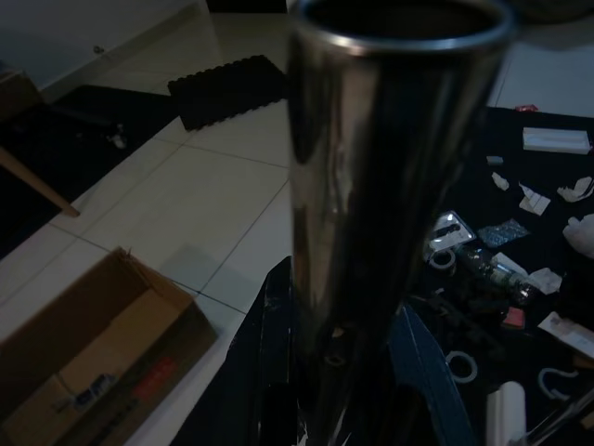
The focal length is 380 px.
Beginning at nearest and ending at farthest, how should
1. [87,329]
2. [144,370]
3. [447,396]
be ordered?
[447,396]
[144,370]
[87,329]

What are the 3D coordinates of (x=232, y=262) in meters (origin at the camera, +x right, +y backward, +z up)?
(-0.190, -0.989, -0.105)

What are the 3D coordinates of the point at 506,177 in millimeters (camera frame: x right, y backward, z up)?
(580, -1063, 130)

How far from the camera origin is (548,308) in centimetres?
78.0

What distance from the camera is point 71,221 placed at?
3.981 feet

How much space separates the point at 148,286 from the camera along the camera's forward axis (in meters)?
0.934

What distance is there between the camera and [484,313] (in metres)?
0.774

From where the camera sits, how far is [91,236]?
3.770ft

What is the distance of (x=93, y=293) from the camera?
2.727 feet

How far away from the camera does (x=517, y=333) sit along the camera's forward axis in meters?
0.760

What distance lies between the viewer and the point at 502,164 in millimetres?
1104

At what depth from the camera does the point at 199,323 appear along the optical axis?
2.504 feet

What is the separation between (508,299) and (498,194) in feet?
1.147

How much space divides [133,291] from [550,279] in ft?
3.183

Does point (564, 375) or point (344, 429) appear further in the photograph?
point (564, 375)

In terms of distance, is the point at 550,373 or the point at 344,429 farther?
the point at 550,373

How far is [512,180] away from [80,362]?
1.206m

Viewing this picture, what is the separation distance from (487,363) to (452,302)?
0.463 feet

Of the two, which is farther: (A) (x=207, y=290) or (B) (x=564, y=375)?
(A) (x=207, y=290)

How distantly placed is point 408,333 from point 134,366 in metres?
0.706

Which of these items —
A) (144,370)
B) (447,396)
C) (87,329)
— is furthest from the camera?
(87,329)

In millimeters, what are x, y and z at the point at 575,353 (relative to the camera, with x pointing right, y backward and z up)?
(518, -707, -249)
